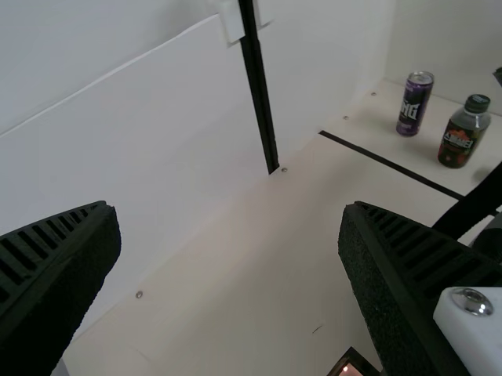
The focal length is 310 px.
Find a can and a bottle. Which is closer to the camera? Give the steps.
Can: pixel (420, 81), depth: about 67.7 cm
Bottle: pixel (467, 124), depth: about 60.7 cm
Compare the depths: 60.7 < 67.7
Closer: bottle
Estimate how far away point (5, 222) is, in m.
0.410
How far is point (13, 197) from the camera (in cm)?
40.1
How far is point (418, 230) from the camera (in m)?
0.091
